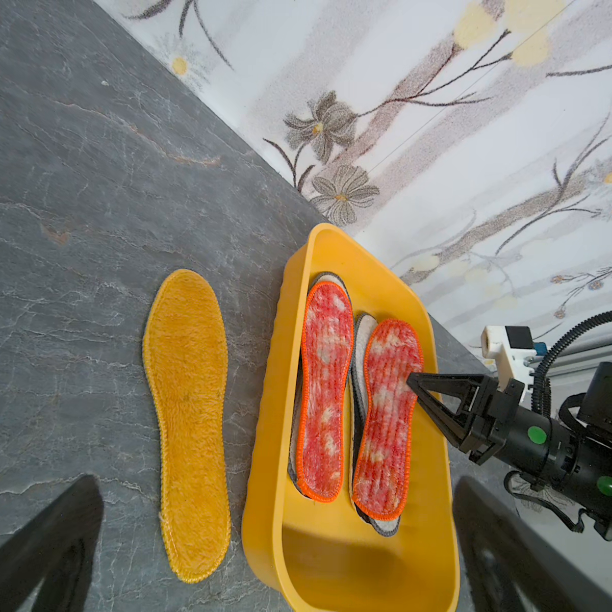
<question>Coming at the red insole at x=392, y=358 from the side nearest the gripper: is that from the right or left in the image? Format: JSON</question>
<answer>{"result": "left"}</answer>
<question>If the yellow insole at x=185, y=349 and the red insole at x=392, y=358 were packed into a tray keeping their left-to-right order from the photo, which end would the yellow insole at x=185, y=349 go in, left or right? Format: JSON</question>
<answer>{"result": "left"}</answer>
